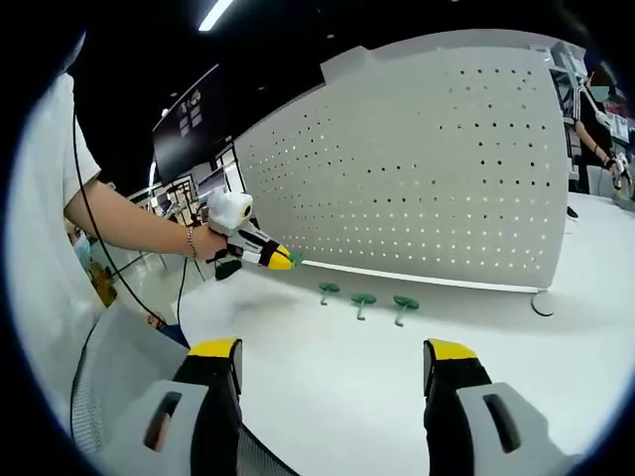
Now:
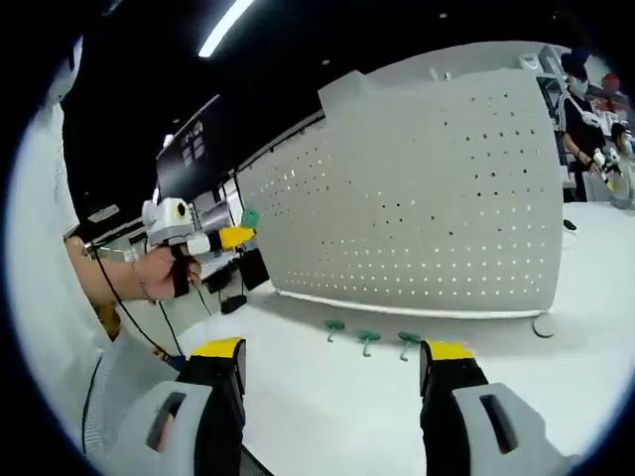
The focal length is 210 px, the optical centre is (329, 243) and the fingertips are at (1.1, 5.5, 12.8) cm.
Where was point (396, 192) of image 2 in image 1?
[396, 157]
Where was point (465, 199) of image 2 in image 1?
[468, 167]
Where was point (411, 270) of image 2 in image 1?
[409, 234]
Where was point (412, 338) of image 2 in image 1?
[408, 303]
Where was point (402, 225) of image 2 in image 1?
[401, 189]
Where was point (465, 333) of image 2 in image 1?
[463, 302]
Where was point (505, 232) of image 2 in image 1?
[508, 204]
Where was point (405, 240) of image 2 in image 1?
[404, 205]
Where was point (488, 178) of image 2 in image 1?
[492, 149]
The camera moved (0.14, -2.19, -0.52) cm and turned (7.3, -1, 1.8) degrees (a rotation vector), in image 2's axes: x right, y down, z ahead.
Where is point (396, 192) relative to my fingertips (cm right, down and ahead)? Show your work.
In image 1: (396, 157)
Lens distortion: small
Corrected for the turn = (396, 157) rotated by (-7.3, 1, -1.8) degrees = (395, 184)
Disparity in y = 184 - 192 = -8 px, too small to triangulate
Estimated depth: about 31.1 cm
Right of the camera: about 10.5 cm
Down from the camera: about -8.0 cm
From the fingertips = (right, down, depth) - fingertips = (10.5, -8.0, 31.1) - (1.1, 5.5, 12.8) = (9.4, -13.5, 18.3) cm
Between the fingers? no
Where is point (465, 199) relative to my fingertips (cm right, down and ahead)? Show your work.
In image 1: (468, 167)
Lens distortion: too large to triangulate
Estimated depth: about 24.7 cm
Right of the camera: about 19.3 cm
Down from the camera: about -6.2 cm
From the fingertips = (right, down, depth) - fingertips = (19.3, -6.2, 24.7) - (1.1, 5.5, 12.8) = (18.2, -11.7, 11.9) cm
Between the fingers? no
